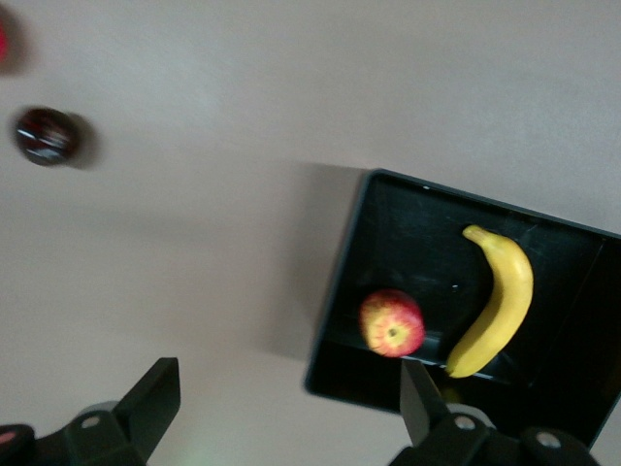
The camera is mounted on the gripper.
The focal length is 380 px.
Operator: Give me the depth of the box at pixel (412, 228). Answer in a sentence.
Robot: That's 17.4 inches.
Operator: Can you tell if the surface at (212, 245) is more than 10 inches away from the camera? True or false?
Robot: True.
Operator: Camera distance of the surface at (443, 450)? Answer in a sentence.
Robot: The surface at (443, 450) sits about 3.5 inches away.
Operator: Compute the depth of the surface at (210, 102) in camera coordinates. Tell me briefly.
Robot: Roughly 16.1 inches from the viewpoint.
